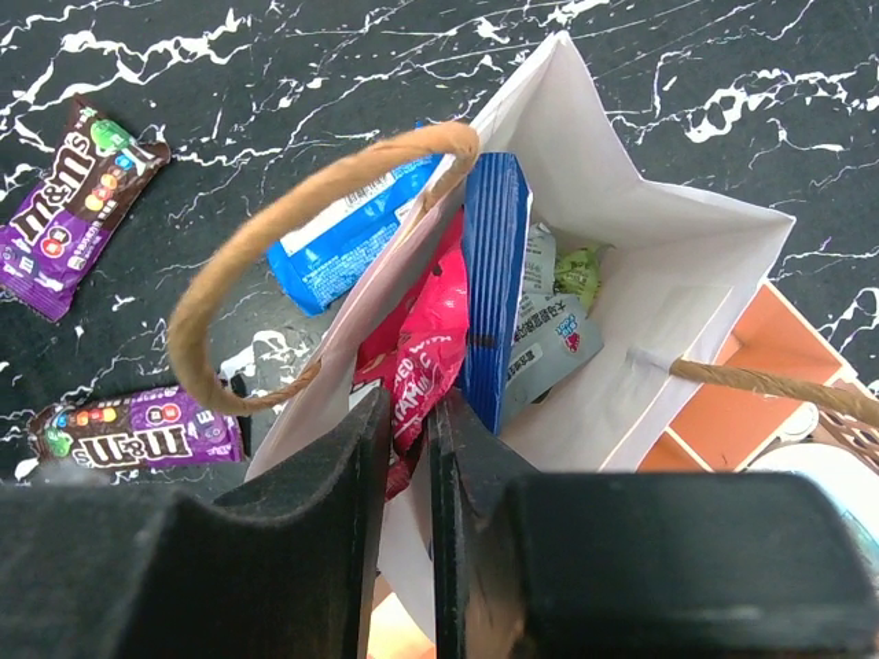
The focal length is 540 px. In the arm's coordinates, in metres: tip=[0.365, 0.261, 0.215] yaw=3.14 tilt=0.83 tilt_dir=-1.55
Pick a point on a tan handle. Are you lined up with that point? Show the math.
Tan handle: at (849, 404)
Where the gripper would land if lowered vertically: (411, 395)
Offset right in the picture ≈ 0.082 m
Offset up in the picture ≈ 0.007 m
Picture right, in the arm's axes = (cos(yaw), sin(yaw)) = (cos(3.14), sin(3.14)) = (-1.000, 0.002)
Picture up, in the arm's axes = (-sin(yaw), cos(yaw)) = (-0.002, -1.000)
Move = offset right × picture right + offset up × picture up = 0.082 × (-1.000, 0.002) + 0.007 × (-0.002, -1.000) = (-0.082, -0.007) m
Target = tip + move = (0.365, 0.261) + (-0.082, -0.007) = (0.283, 0.254) m
Distance to move = √((-0.082)² + (-0.007)²) = 0.082 m
Lined up (within 0.02 m)? 0.082 ≥ 0.02, so no
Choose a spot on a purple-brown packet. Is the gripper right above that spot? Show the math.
Purple-brown packet: at (62, 225)
Where the gripper would land if lowered vertically: (411, 395)
Offset right in the picture ≈ -0.213 m
Offset up in the picture ≈ 0.073 m
Picture right, in the arm's axes = (cos(yaw), sin(yaw)) = (cos(3.14), sin(3.14)) = (-1.000, 0.002)
Picture up, in the arm's axes = (-sin(yaw), cos(yaw)) = (-0.002, -1.000)
Move = offset right × picture right + offset up × picture up = -0.213 × (-1.000, 0.002) + 0.073 × (-0.002, -1.000) = (0.213, -0.073) m
Target = tip + move = (0.365, 0.261) + (0.213, -0.073) = (0.578, 0.188) m
Distance to move = √(0.213² + (-0.073)²) = 0.225 m
Lined up (within 0.02 m)? 0.225 ≥ 0.02, so no
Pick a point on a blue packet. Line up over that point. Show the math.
Blue packet: at (319, 261)
Where the gripper would land if lowered vertically: (411, 395)
Offset right in the picture ≈ -0.064 m
Offset up in the picture ≈ 0.052 m
Picture right, in the arm's axes = (cos(yaw), sin(yaw)) = (cos(3.14), sin(3.14)) = (-1.000, 0.002)
Picture up, in the arm's axes = (-sin(yaw), cos(yaw)) = (-0.002, -1.000)
Move = offset right × picture right + offset up × picture up = -0.064 × (-1.000, 0.002) + 0.052 × (-0.002, -1.000) = (0.064, -0.052) m
Target = tip + move = (0.365, 0.261) + (0.064, -0.052) = (0.429, 0.209) m
Distance to move = √(0.064² + (-0.052)²) = 0.082 m
Lined up before the move (within 0.02 m)? 0.082 ≥ 0.02, so no
